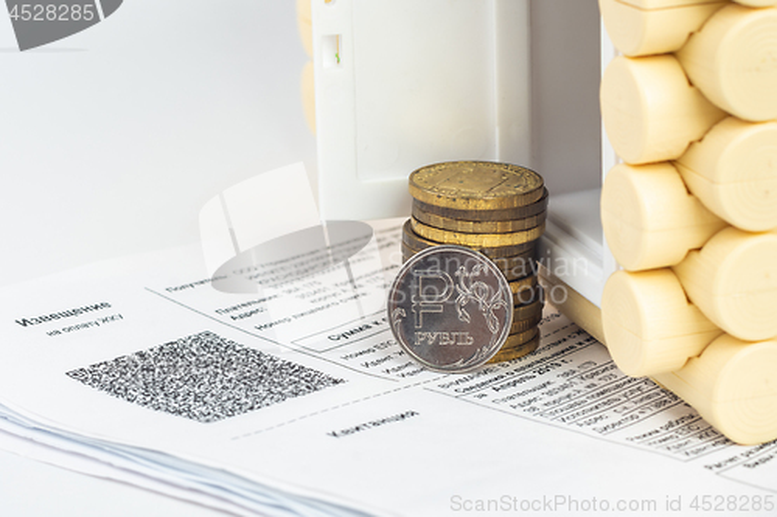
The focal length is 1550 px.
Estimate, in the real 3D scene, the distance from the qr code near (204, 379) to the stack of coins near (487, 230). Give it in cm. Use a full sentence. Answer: Between the qr code near (204, 379) and the stack of coins near (487, 230), the distance is 5.1 cm.
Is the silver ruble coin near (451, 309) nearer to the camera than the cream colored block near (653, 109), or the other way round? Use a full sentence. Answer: Of the cream colored block near (653, 109) and the silver ruble coin near (451, 309), the lower depth value goes to the cream colored block.
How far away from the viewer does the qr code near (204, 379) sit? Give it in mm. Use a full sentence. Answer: The qr code near (204, 379) appears at a camera distance of 249 mm.
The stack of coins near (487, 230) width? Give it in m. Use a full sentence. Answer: The real width of the stack of coins near (487, 230) is roughly 0.025 m.
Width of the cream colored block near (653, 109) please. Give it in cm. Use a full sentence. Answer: The width of the cream colored block near (653, 109) is 1.6 cm.
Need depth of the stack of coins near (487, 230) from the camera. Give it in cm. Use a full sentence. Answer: From the lens, the stack of coins near (487, 230) is about 24.9 cm away.
